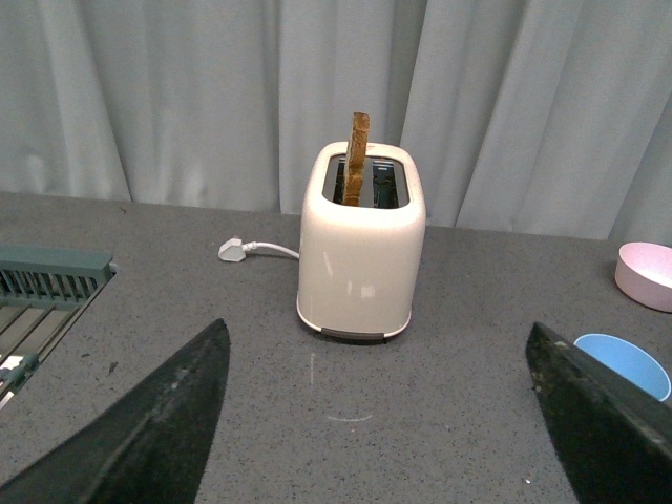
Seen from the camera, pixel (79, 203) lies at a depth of 73.2 centimeters.
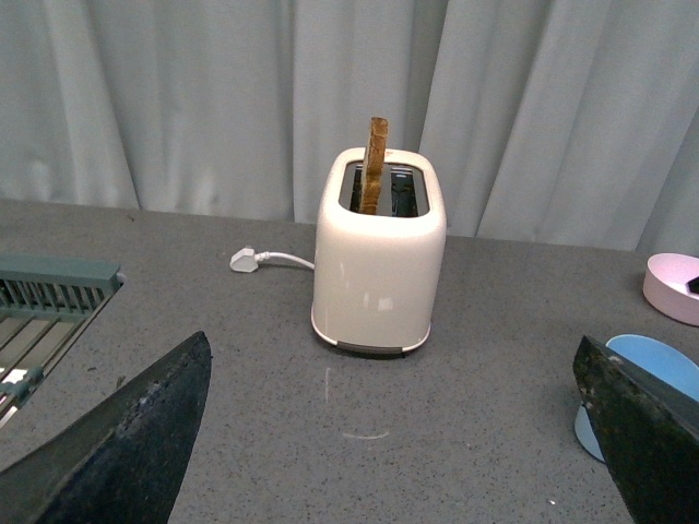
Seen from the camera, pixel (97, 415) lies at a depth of 7.1 centimeters.
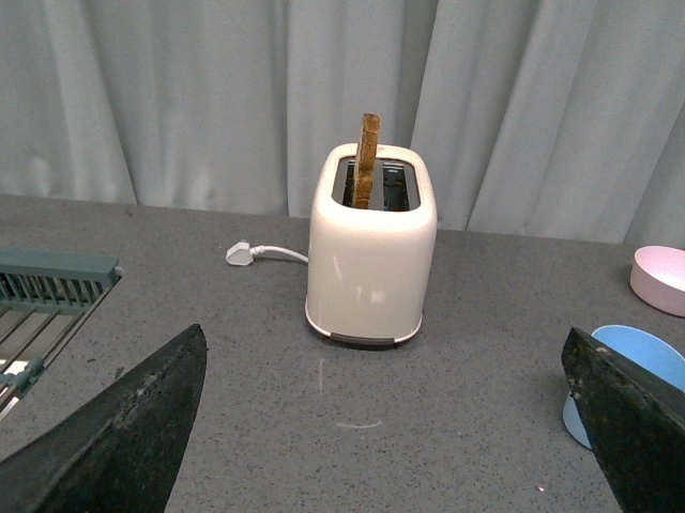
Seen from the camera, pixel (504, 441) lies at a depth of 39.5 centimeters.
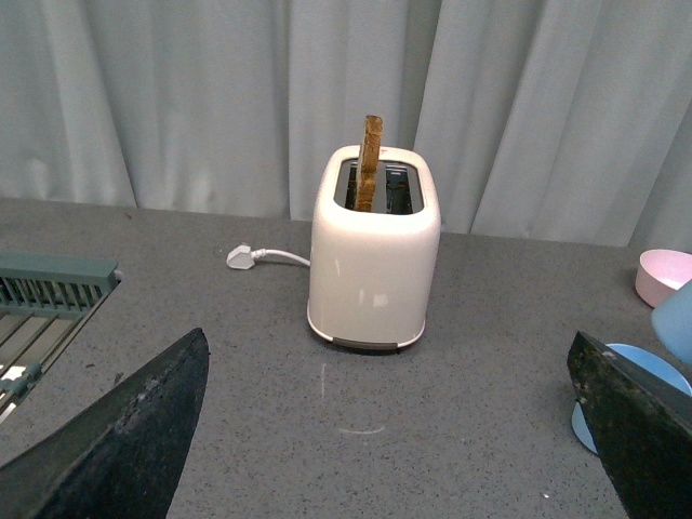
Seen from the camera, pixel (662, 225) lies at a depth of 70.6 centimeters.
